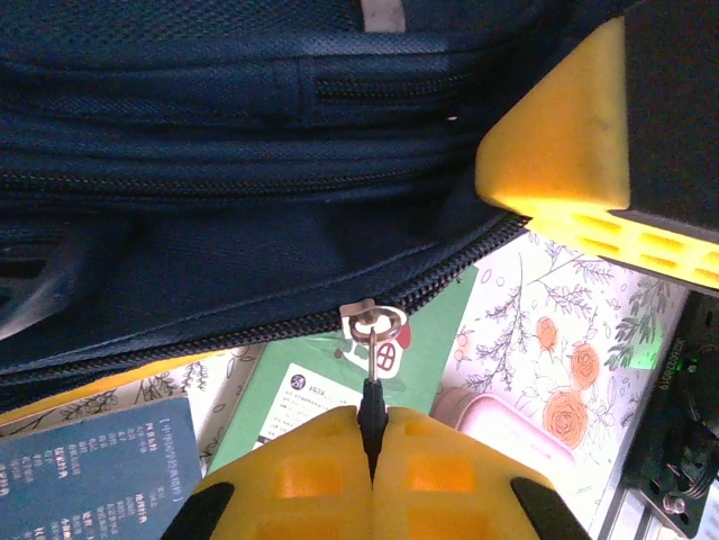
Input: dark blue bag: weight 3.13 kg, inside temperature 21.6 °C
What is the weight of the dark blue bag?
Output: The dark blue bag weighs 3.13 kg.
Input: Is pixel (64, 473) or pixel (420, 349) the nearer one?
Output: pixel (64, 473)
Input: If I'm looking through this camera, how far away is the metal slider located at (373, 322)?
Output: 93mm
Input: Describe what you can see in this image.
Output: A yellow gripper is holding the pull of a zipper on a dark blue fabric bag, with books, a pink object and a floral-patterned surface beneath it.
